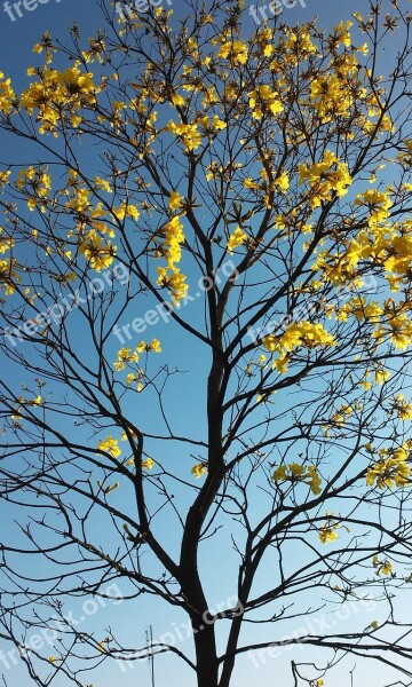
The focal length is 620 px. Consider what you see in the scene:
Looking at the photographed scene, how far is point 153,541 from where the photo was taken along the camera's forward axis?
301 centimetres

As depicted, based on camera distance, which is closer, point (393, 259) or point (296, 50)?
point (393, 259)

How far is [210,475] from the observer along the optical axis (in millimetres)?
3080

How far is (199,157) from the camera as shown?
12.4ft

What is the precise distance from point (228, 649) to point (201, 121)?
286cm

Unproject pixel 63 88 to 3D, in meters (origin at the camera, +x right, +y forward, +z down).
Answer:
(-0.75, 3.27, -1.34)

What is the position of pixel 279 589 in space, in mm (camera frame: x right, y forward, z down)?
(345, 2912, 1147)

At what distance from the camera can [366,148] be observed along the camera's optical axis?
307 cm

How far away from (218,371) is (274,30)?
7.06 ft

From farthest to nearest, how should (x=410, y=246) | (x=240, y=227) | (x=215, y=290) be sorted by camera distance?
(x=215, y=290) > (x=240, y=227) > (x=410, y=246)

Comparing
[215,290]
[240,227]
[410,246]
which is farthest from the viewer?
[215,290]

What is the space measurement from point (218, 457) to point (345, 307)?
40.1 inches

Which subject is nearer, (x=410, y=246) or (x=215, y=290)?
(x=410, y=246)

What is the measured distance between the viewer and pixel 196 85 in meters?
3.88

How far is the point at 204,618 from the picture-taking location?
2820 mm

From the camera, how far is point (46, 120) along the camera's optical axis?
342 centimetres

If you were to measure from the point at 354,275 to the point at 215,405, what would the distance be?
1.00m

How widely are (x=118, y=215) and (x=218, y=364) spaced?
0.98m

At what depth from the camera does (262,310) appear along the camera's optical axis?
323 centimetres

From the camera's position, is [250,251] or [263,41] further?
[263,41]

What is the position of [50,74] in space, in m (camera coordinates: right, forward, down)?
(-0.83, 3.33, -1.43)

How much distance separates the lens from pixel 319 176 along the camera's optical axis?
2.84 metres

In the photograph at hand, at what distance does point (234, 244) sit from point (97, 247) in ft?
2.31
